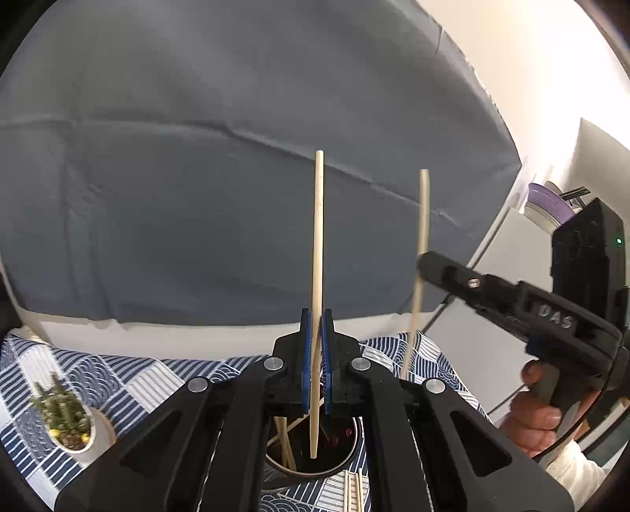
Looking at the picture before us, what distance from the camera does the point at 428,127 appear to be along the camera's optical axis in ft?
1.022

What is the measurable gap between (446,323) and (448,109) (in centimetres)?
77.3

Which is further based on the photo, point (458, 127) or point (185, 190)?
point (458, 127)

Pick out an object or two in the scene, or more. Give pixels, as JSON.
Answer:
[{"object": "small potted plant", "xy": [68, 421]}]

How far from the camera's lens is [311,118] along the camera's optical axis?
243mm

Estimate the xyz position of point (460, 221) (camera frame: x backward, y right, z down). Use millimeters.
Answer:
(-514, 362, -87)

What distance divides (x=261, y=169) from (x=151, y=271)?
0.196 metres

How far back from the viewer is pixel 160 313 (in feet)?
1.032

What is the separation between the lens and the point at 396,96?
26.1 centimetres

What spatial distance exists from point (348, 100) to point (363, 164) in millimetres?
92

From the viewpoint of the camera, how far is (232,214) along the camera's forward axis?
10.86 inches

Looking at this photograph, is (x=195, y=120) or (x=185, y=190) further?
(x=185, y=190)

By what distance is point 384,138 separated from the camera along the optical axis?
0.296 meters

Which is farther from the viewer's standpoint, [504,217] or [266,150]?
[504,217]

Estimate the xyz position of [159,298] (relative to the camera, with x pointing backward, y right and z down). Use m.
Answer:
(-0.299, -0.225, 0.061)

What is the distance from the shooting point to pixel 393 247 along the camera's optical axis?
17.78 inches

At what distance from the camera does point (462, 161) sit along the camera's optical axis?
0.392 metres

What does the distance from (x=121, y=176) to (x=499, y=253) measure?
0.977 m
